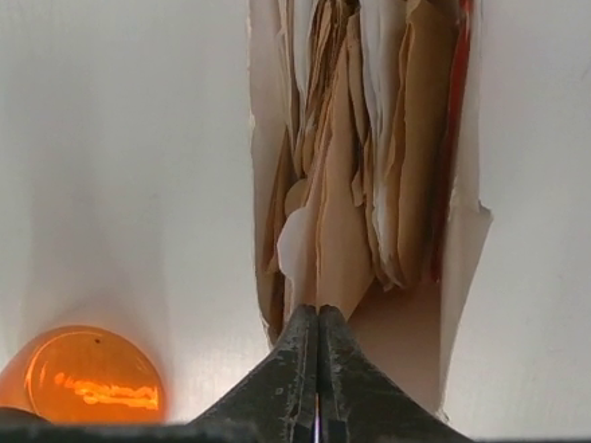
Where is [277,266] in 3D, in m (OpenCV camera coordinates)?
(-0.005, 0.012, 0.154)

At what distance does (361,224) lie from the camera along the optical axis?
0.173 metres

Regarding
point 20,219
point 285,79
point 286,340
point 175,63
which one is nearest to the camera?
point 286,340

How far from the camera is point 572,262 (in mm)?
276

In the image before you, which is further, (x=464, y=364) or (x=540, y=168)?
(x=464, y=364)

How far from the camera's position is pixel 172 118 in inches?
11.35

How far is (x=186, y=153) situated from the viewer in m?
0.291

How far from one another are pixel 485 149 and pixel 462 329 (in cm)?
9.1

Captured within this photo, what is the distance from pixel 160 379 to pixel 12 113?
157mm

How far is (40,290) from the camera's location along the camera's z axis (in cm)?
31.7

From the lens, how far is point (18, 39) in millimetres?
290

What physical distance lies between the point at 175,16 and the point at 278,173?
0.150 metres

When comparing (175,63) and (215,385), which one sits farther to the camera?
(215,385)

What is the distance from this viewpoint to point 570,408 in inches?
11.48

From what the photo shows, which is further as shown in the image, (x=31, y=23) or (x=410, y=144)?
(x=31, y=23)

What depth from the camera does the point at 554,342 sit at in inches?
11.24

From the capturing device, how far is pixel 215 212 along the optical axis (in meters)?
0.295

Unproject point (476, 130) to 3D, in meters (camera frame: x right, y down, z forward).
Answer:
(0.084, -0.042, 0.268)

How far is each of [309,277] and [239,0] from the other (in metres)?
0.170

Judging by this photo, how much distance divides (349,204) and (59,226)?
0.198 m

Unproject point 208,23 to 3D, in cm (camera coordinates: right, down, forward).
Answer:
(-4.0, -9.2, 27.7)

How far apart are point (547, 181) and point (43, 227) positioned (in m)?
0.255

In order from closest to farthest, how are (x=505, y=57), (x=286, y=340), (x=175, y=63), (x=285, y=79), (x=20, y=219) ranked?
(x=286, y=340), (x=285, y=79), (x=505, y=57), (x=175, y=63), (x=20, y=219)
